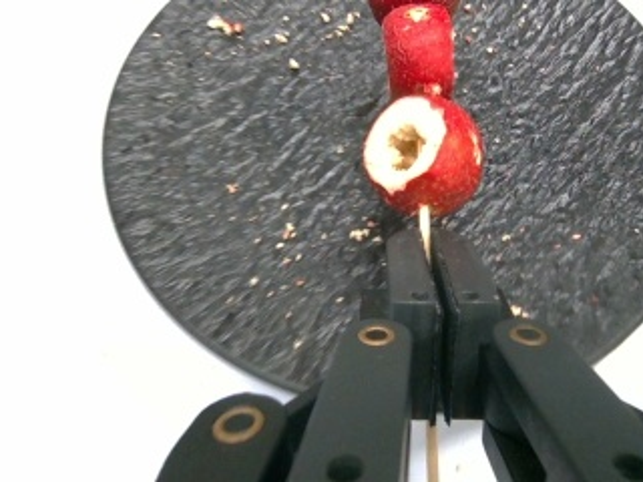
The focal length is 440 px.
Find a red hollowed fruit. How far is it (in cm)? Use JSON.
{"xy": [418, 25], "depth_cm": 9.8}
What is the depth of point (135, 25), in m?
0.195
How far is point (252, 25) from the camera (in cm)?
17.7
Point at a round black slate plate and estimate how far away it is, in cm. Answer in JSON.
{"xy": [236, 133], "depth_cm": 15.8}
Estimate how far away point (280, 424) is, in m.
0.057
